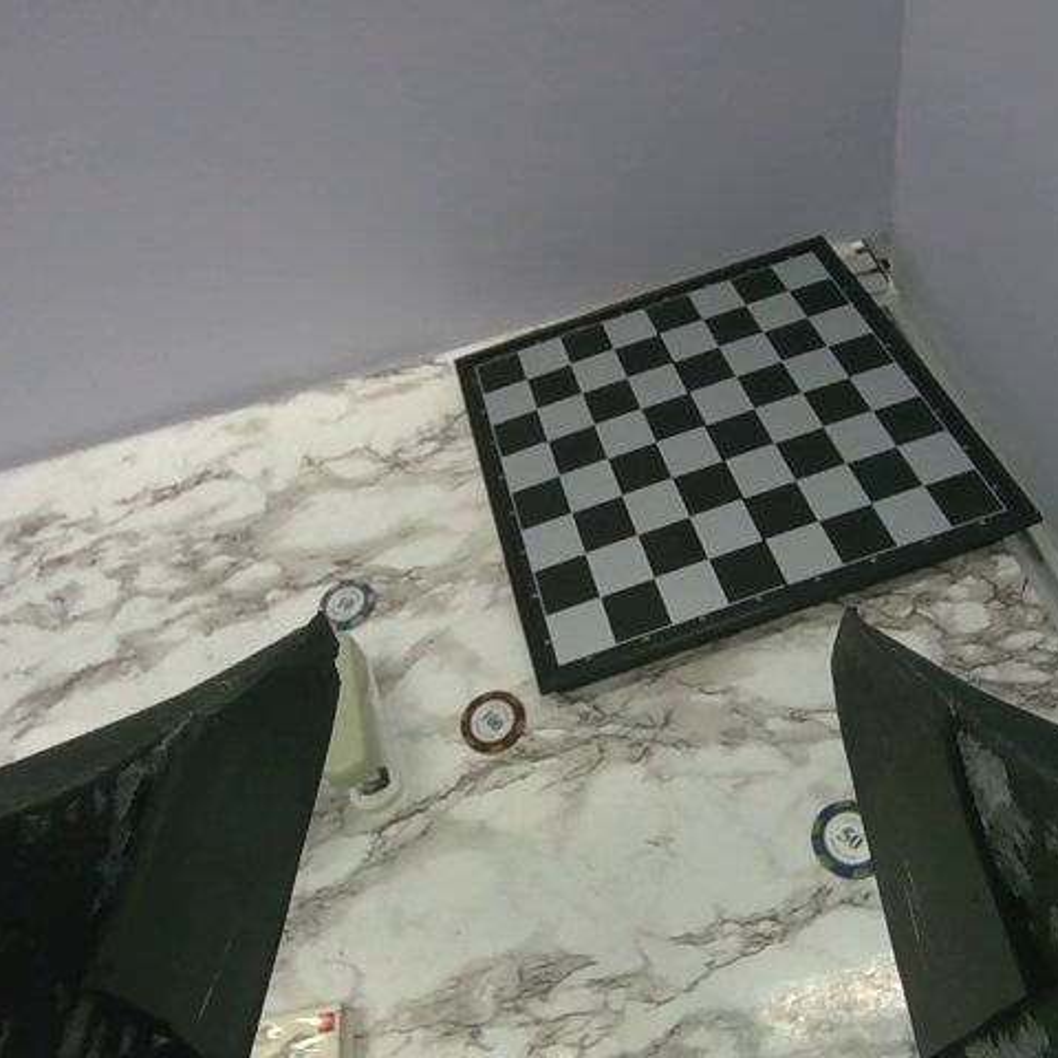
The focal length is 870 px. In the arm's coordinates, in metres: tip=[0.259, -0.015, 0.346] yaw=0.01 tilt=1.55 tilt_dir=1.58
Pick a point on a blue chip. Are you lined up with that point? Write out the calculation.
Blue chip: at (840, 836)
Where the gripper would land if lowered vertically: (738, 1009)
Gap right in the image ≈ 0.061 m
Gap up in the image ≈ 0.077 m
Image right, in the arm's axes = (cos(yaw), sin(yaw)) = (cos(0.01), sin(0.01)) = (1.000, 0.010)
Image up, in the arm's axes = (-sin(yaw), cos(yaw)) = (-0.010, 1.000)
Move = gap right * image right + gap up * image up = 0.061 * (1.000, 0.010) + 0.077 * (-0.010, 1.000) = (0.060, 0.078) m
New position = tip + move = (0.259, -0.015) + (0.060, 0.078) = (0.319, 0.063) m
Length of the move = sqrt(0.060^2 + 0.078^2) = 0.098 m
Lined up (within 0.02 m)? 0.098 >= 0.02, so no
